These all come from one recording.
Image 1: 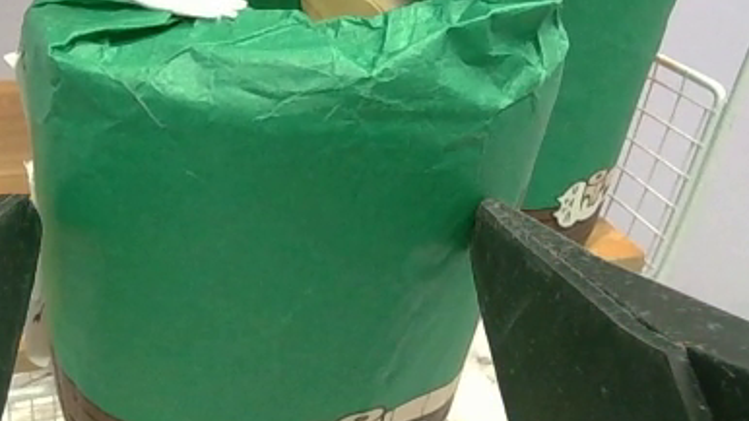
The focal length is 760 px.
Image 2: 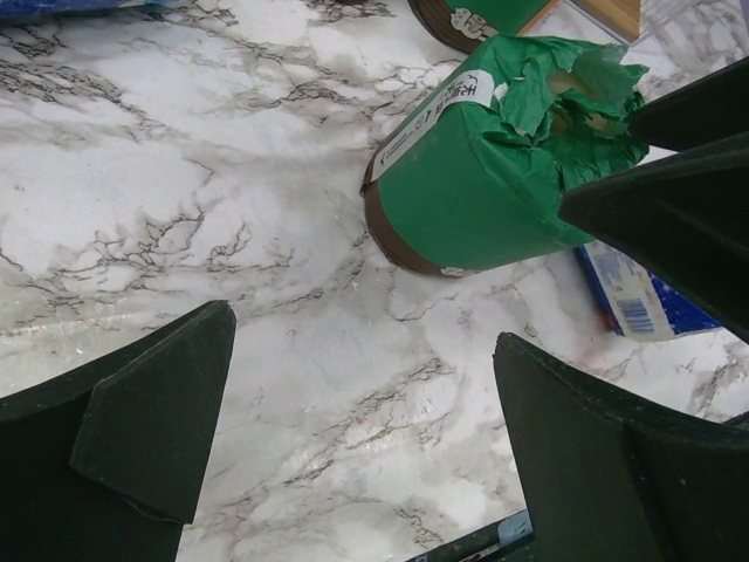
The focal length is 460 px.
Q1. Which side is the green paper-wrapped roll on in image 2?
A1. Right

